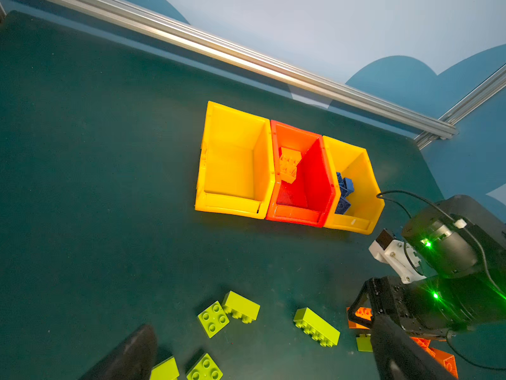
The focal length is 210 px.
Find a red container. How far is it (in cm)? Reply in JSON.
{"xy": [302, 199], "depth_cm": 44.9}
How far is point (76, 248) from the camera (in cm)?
27.8
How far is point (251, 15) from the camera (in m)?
0.464
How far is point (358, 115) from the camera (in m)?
0.680
